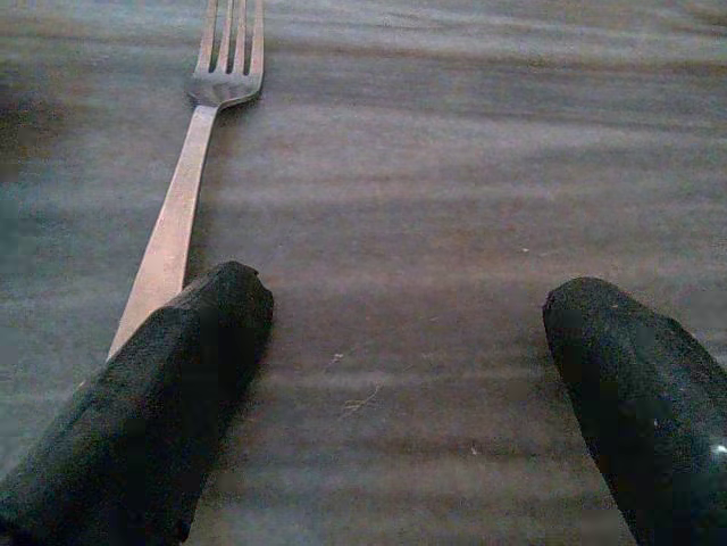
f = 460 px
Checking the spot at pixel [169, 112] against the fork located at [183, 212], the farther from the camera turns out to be the spot at pixel [169, 112].
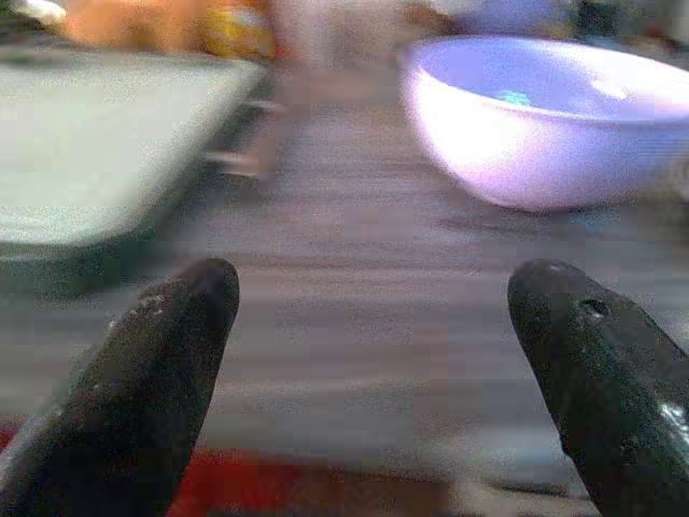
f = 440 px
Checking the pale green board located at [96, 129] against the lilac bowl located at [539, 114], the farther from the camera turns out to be the pale green board.
